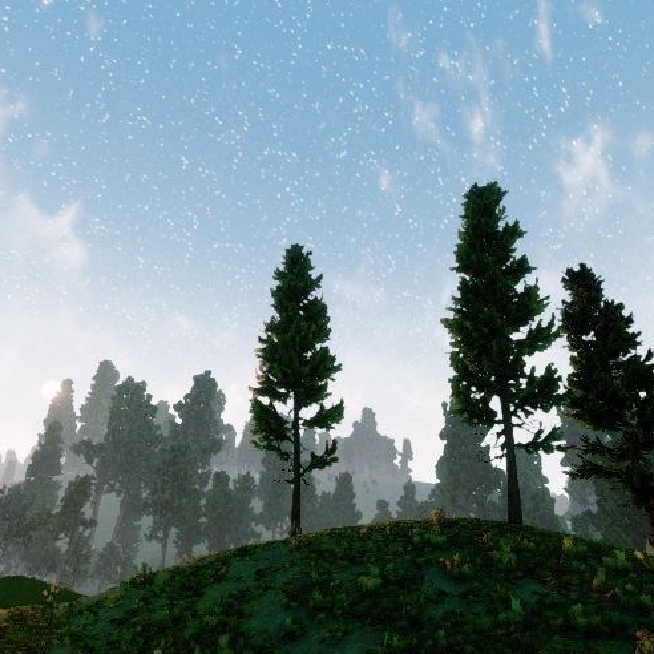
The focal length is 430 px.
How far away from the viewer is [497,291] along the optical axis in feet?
64.4

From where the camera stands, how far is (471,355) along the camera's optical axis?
1929 centimetres

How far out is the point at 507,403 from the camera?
665 inches

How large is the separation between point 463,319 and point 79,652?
57.4 feet

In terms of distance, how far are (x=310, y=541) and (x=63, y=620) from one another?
862 centimetres

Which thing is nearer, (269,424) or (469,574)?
(469,574)

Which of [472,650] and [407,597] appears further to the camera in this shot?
[407,597]

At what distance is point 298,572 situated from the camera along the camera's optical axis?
1268 cm

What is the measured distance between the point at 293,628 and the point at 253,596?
132 inches

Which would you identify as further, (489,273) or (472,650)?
(489,273)

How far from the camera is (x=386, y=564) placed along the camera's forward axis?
1192 centimetres

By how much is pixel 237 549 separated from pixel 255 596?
18.7 feet

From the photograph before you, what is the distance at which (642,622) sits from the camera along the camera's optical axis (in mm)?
6554

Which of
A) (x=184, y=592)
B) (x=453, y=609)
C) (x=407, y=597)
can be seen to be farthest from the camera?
(x=184, y=592)

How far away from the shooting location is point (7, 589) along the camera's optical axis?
16.5m

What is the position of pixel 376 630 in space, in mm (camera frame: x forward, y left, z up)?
(8401, -1007, -6280)

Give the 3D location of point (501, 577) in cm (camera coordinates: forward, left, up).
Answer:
(980, -405, -589)

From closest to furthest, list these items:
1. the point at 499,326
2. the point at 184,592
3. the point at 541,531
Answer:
1. the point at 184,592
2. the point at 541,531
3. the point at 499,326

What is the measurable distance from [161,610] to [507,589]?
34.3 ft

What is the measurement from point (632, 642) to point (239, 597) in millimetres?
10014

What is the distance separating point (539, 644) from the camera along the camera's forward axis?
6.36 m

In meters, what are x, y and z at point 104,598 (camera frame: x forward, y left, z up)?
(14.66, 8.32, -10.16)

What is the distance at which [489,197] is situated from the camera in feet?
71.0
